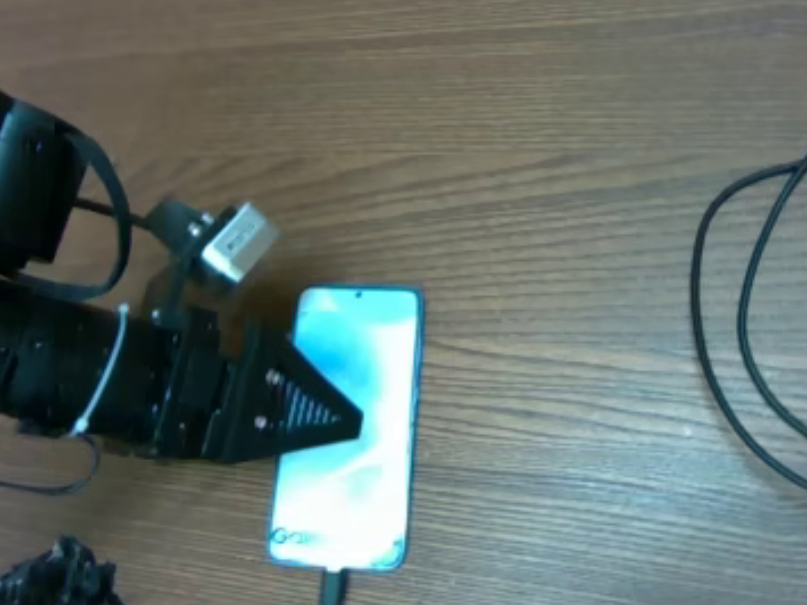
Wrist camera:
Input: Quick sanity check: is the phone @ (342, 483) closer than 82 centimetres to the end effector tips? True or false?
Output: True
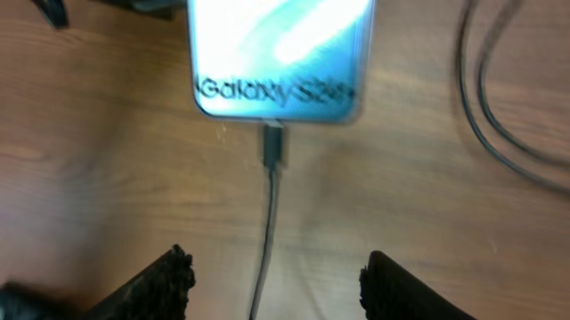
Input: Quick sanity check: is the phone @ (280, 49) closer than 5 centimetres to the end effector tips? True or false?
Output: False
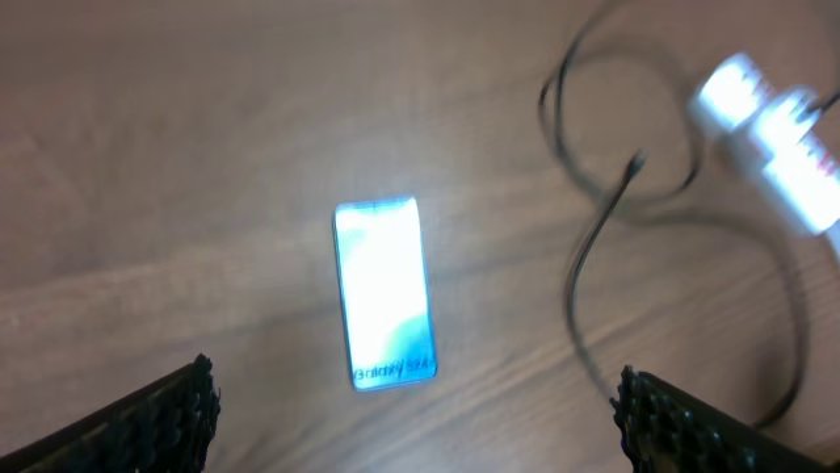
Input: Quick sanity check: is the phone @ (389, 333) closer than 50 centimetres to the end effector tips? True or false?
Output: True
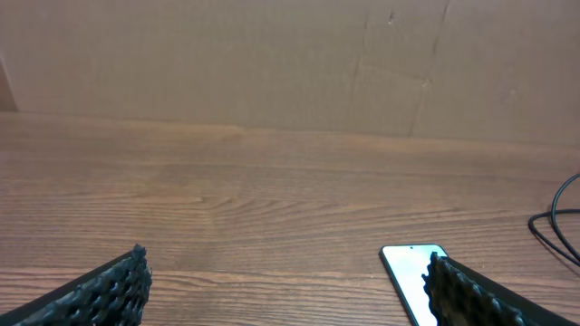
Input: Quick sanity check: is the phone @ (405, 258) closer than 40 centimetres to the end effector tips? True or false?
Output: True
